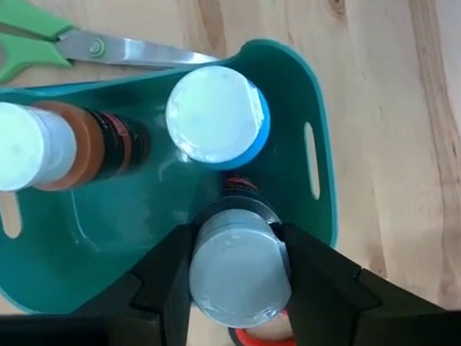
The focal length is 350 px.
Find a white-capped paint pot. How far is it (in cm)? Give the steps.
Location: (235, 267)
Edge pixels: (232, 210), (244, 328)
Size in pixels = √((244 − 232)² + (328 − 210)²) = 119 px
Real size ≈ 3.1 cm
Distance = focal length × real size ÷ size in pixels = 350 × 3.1 ÷ 119 = 9.1 cm
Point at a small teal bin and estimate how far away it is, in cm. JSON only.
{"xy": [318, 155], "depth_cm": 14.3}
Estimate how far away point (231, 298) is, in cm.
8.8
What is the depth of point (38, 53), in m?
0.198
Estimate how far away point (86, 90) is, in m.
0.168
